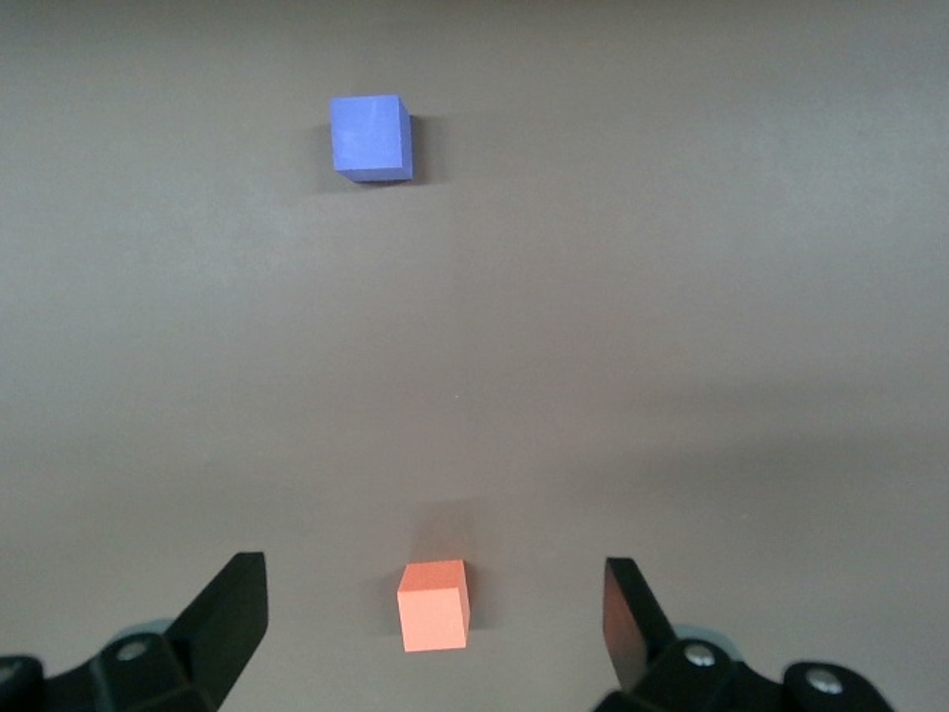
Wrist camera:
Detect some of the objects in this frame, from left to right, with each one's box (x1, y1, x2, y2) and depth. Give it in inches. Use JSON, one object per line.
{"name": "blue cube", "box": [331, 95, 414, 182], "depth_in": 19.3}
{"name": "orange cube", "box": [397, 559, 470, 651], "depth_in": 21.7}

